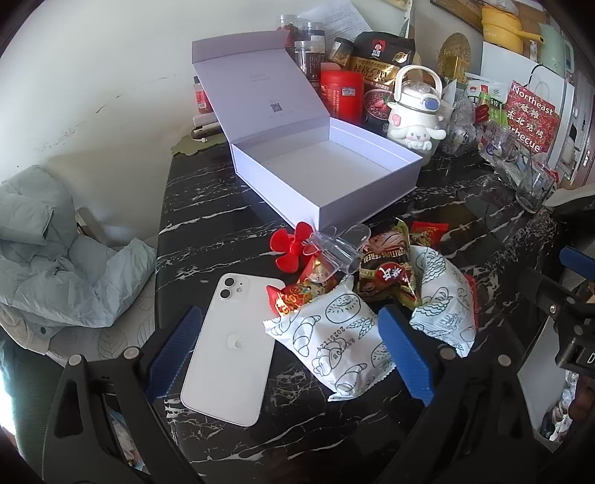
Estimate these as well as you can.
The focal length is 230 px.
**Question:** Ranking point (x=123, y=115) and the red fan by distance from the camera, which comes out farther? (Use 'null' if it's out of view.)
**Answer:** point (x=123, y=115)

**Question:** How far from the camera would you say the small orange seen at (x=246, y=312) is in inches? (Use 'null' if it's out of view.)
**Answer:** null

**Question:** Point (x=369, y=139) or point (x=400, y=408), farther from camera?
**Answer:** point (x=369, y=139)

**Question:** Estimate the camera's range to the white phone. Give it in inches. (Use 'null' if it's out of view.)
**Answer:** 7.0 inches

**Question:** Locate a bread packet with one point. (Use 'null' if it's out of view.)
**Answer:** (x=331, y=343)

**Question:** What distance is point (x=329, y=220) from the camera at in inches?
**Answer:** 9.5 inches

